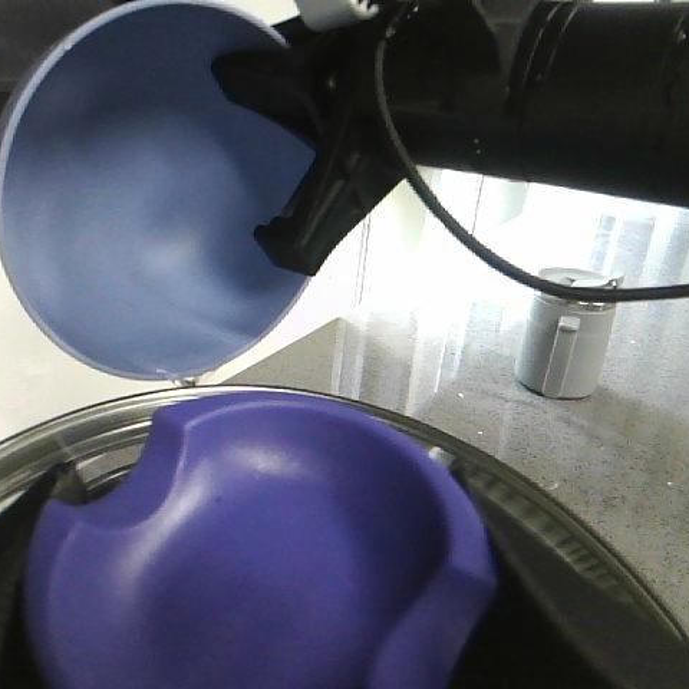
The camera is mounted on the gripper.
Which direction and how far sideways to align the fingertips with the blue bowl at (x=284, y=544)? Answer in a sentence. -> Measured left/right from the fingertips, the blue bowl at (x=284, y=544) sits 0.4 cm right.
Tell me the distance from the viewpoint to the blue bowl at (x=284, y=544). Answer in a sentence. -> As far as I can tell, the blue bowl at (x=284, y=544) is 9.8 cm from the camera.
